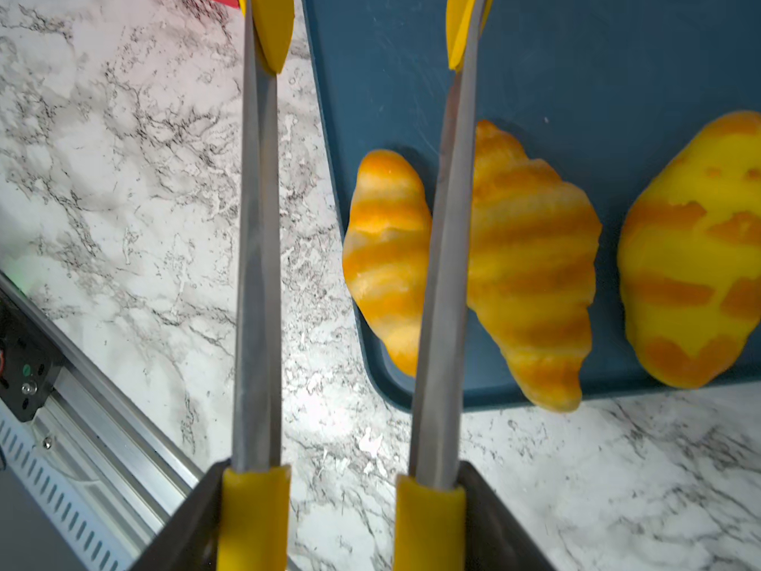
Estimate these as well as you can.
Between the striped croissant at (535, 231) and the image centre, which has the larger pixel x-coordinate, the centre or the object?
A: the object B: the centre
A
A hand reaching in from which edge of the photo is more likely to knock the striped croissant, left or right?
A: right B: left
A
